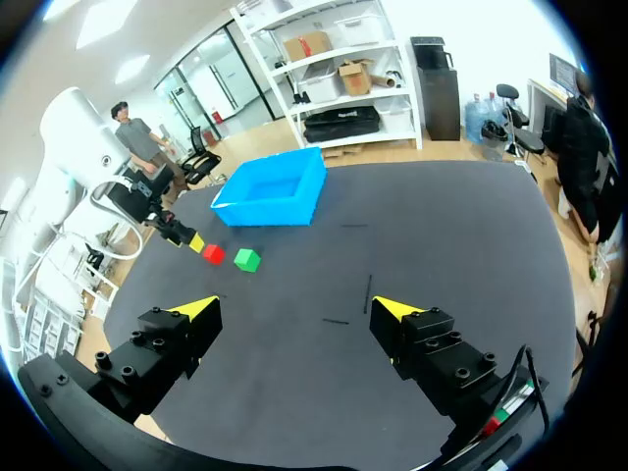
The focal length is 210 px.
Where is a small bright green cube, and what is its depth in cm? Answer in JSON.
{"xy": [247, 260], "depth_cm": 34.7}
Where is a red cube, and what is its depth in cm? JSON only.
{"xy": [214, 254], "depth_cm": 40.2}
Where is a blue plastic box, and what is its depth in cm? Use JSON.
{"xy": [273, 190], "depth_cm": 50.4}
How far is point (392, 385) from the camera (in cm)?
17.0
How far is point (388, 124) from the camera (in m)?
1.469
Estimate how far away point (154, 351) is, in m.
0.050
